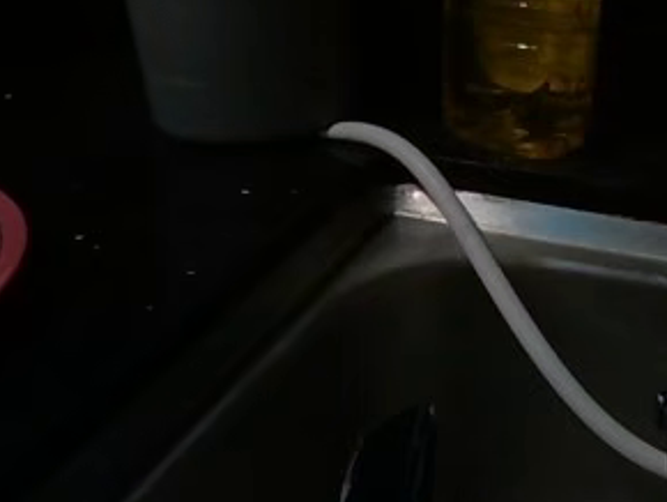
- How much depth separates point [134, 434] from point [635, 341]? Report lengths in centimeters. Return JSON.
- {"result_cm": 9.0}
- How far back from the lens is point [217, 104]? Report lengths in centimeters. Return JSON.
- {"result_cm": 45.9}
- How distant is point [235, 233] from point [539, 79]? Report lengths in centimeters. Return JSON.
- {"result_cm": 16.1}
